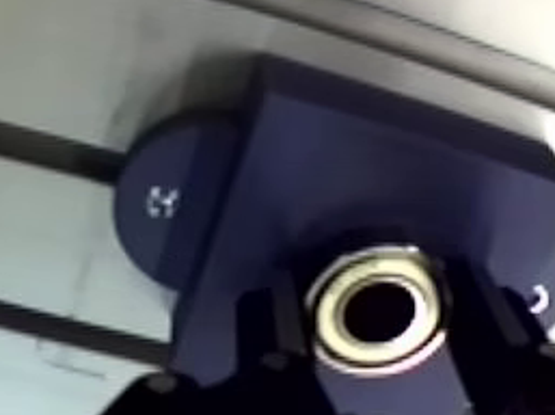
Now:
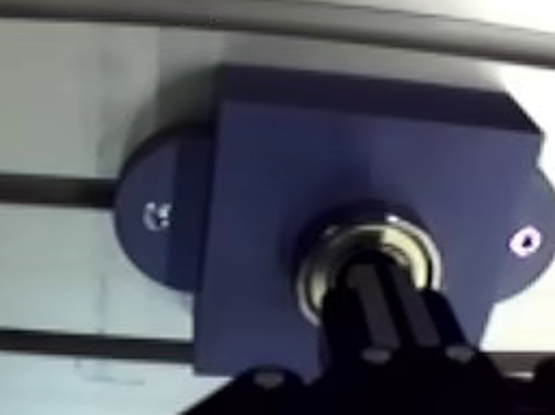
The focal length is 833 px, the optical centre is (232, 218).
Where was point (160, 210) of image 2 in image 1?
[165, 197]
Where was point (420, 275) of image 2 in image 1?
[432, 313]
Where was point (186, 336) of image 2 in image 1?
[162, 336]
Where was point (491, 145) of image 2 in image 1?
[529, 193]
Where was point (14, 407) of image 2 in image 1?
out of view
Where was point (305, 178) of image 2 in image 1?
[336, 188]
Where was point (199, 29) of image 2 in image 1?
[250, 10]
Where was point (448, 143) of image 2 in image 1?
[489, 181]
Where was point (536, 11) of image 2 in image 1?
out of view
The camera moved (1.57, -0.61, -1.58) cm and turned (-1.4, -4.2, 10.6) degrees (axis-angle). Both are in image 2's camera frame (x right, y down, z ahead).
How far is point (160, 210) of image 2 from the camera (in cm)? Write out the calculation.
Same point in image 1: (165, 197)
Lens distortion: small
Corrected for the turn = (165, 197) rotated by (1.4, 4.2, -10.6) degrees = (221, 184)
Shift in x = 221 - 160 = 61 px
Pixels from centre = 221 - 232 = -11 px
Depth = (focal length * move right - pixels from centre * move ahead) / shift = (833 * 1.57 - (-11) * (-1.58)) / 61 = (1307.81 - 17.38) / 61 = 1290.43 / 61 = 21.2 cm
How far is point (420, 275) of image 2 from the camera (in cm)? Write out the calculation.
Same point in image 1: (432, 313)
Lens distortion: too large to triangulate
Estimated depth: about 18.6 cm
